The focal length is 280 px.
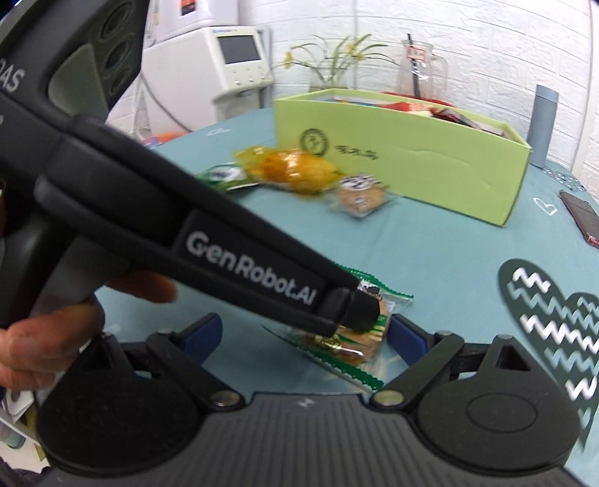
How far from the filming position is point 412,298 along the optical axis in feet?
0.563

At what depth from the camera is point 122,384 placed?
2.04 inches

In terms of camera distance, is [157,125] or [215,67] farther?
[157,125]

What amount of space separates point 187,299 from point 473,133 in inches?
10.76

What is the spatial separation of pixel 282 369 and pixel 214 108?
2.534ft

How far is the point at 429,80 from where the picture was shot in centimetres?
52.2

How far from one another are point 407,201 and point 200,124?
0.729m

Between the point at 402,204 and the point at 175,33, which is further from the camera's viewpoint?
the point at 175,33

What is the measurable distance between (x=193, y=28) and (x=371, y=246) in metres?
0.833

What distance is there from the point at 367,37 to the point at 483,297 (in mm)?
741

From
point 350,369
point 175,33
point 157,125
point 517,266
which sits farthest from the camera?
point 157,125

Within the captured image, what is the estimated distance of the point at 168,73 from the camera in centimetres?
68.3

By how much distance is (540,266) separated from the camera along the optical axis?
193 mm

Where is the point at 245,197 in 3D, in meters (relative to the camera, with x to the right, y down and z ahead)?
(-0.067, -0.055, 0.283)

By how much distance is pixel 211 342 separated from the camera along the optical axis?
0.109 m

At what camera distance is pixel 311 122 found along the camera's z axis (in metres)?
0.283

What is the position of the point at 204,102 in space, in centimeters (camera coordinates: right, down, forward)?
(-30.9, -43.2, 69.3)

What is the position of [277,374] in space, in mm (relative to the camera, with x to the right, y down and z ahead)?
(-17, 65, 136)

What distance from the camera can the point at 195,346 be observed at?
0.312 feet

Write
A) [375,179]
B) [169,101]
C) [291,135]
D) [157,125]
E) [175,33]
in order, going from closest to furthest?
1. [375,179]
2. [291,135]
3. [175,33]
4. [169,101]
5. [157,125]

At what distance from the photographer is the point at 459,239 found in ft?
0.739

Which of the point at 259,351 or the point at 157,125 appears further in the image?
the point at 157,125

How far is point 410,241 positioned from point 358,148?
11.7cm
